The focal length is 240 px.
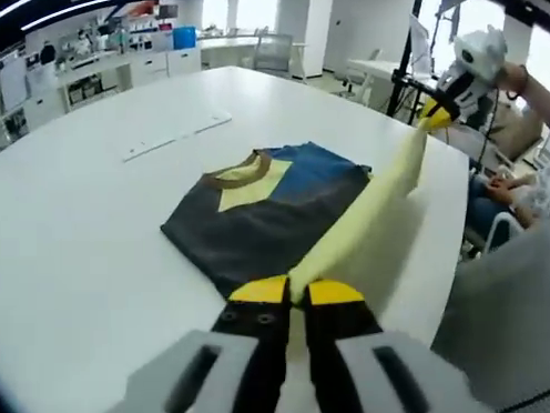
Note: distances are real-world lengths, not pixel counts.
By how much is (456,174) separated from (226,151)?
54.5 centimetres

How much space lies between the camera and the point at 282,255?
0.276 m

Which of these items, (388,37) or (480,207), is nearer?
(480,207)

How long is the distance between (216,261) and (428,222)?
330mm

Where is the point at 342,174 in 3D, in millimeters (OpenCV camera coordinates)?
(117, -55, 395)

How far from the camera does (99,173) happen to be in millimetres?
371

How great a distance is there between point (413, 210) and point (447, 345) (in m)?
0.236

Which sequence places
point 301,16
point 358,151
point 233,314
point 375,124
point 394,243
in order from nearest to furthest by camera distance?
point 233,314
point 394,243
point 358,151
point 375,124
point 301,16

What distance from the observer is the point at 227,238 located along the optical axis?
0.288 m

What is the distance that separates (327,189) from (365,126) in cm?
33.9

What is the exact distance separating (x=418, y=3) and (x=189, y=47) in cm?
233.4

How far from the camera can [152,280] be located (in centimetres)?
24.0

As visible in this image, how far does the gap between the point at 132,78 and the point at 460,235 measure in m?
2.543

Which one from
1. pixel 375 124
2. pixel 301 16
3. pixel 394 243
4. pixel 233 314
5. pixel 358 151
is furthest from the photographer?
pixel 301 16

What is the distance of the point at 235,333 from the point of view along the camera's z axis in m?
0.071

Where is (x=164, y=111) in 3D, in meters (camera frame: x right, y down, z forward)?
(-0.331, -0.267, 0.591)

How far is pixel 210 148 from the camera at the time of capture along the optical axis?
0.454 m

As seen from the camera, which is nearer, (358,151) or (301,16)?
(358,151)

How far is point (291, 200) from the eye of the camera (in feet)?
1.144

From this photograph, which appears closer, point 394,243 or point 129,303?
point 129,303

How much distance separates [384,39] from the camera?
3.244 metres

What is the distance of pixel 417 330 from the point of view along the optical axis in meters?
0.202

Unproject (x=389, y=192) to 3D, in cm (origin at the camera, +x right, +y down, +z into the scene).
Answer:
(9.3, -1.0, 17.4)
